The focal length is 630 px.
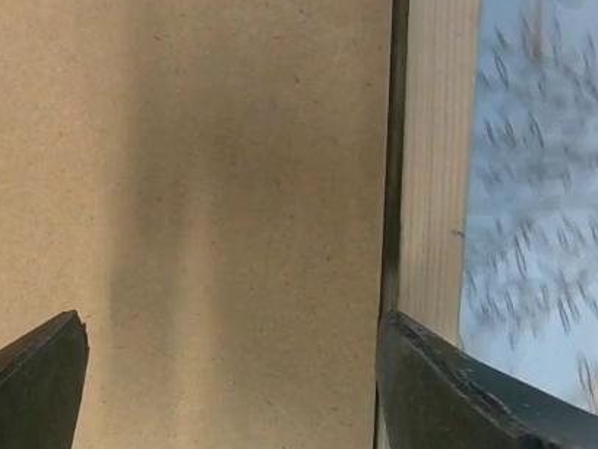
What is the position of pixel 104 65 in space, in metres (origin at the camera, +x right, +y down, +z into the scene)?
(-0.056, -0.046, 0.177)

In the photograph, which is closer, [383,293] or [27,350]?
[27,350]

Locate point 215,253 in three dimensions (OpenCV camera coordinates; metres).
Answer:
(-0.024, 0.008, 0.176)

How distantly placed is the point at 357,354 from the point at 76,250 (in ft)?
0.30

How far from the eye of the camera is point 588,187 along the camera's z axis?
157mm

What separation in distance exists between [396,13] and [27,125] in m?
0.11

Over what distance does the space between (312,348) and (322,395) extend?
14mm

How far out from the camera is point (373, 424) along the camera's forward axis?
0.568 feet

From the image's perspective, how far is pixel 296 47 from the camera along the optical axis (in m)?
0.16

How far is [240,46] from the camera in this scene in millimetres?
166

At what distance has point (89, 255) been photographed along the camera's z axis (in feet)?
0.62

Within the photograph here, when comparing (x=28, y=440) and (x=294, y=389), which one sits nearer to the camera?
(x=28, y=440)

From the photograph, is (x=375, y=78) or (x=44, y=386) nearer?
(x=44, y=386)

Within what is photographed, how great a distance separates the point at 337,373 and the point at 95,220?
0.276ft

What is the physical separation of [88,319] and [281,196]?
7.6 centimetres

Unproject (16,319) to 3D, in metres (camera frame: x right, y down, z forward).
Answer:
(-0.094, 0.032, 0.200)

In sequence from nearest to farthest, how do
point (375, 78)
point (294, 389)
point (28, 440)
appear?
point (28, 440), point (375, 78), point (294, 389)

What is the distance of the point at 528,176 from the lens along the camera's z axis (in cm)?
16.0

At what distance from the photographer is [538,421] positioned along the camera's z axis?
0.08 meters

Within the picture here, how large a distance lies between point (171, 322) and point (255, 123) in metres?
0.06

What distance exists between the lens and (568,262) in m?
0.16

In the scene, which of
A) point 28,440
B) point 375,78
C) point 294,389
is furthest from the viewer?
point 294,389

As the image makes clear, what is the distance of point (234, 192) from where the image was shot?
17.3cm
